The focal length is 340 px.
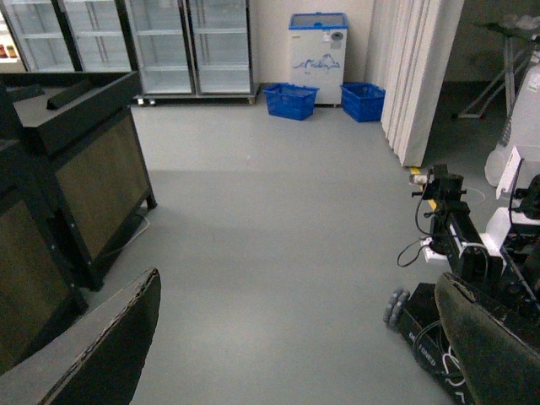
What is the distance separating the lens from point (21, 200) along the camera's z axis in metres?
0.941

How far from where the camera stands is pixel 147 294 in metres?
0.089

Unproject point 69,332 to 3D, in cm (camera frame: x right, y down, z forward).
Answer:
(-4.3, 2.7, 7.2)

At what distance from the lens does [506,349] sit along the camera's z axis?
0.074 m

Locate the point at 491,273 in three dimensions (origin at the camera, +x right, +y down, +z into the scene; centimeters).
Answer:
(50.6, 15.4, 76.0)

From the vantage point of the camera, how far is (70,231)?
1077 mm

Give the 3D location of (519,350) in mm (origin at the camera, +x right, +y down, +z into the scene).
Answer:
(53, 31, 71)

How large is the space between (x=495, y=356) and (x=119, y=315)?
87mm

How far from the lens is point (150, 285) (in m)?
0.091

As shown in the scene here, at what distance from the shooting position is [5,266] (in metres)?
0.904

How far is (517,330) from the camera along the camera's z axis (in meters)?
0.073

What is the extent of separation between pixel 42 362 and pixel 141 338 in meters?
0.026

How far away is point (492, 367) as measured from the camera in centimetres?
7.8

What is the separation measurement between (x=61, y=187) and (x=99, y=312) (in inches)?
45.41

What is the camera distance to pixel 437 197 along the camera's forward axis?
1.024 meters
